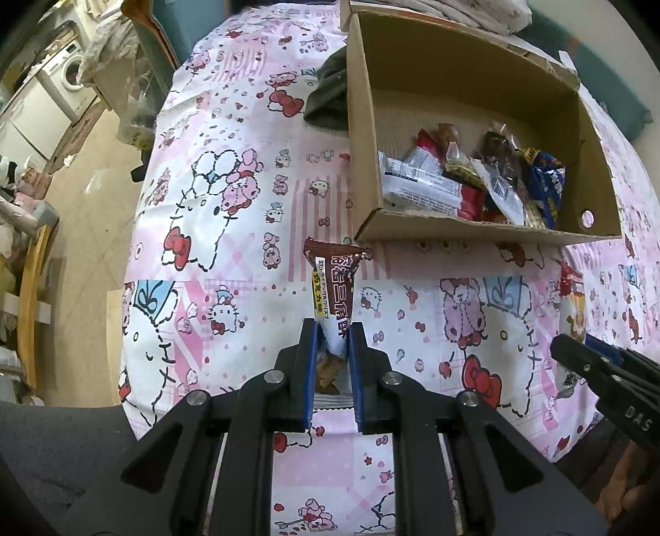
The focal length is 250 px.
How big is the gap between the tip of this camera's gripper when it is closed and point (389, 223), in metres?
0.07

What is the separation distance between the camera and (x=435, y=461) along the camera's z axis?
0.138ft

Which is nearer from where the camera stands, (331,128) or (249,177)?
(249,177)

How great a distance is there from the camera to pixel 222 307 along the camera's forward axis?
0.18 meters

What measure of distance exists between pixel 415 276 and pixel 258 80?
0.33m

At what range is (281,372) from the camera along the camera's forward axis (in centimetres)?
7.8

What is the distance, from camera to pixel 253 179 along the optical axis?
0.23 metres

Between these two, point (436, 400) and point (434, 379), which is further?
point (434, 379)

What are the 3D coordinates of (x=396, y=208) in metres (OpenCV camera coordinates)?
(0.052, -0.045, 0.197)

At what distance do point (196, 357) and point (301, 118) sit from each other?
0.26m

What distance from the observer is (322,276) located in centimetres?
11.8

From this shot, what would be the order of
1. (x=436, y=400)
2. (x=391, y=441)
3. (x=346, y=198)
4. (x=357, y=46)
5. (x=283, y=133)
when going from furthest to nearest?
(x=283, y=133)
(x=346, y=198)
(x=391, y=441)
(x=357, y=46)
(x=436, y=400)

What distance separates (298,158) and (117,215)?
973 mm

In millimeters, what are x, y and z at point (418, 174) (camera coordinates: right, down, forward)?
(70, -73, 188)

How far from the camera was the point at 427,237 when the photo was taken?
0.593 feet

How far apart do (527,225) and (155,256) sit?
358 mm

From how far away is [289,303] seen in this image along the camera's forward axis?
0.19m

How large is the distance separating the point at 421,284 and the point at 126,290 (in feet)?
0.94

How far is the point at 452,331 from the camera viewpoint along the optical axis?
18.6cm

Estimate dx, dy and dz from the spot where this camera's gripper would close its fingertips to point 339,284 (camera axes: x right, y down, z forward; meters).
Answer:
(0.004, -0.025, -0.014)

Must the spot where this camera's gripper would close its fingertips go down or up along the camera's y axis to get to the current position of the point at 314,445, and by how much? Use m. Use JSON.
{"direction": "down", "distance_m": 0.096}

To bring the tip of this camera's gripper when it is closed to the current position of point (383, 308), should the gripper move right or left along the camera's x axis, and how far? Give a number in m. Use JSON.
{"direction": "right", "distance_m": 0.040}

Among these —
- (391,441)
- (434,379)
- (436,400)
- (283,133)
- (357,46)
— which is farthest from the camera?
(283,133)

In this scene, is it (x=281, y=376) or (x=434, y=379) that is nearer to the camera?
(x=281, y=376)

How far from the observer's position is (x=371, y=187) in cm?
12.7

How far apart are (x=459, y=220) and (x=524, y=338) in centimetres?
16.2

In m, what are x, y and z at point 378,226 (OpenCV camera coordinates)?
(0.028, -0.022, 0.148)
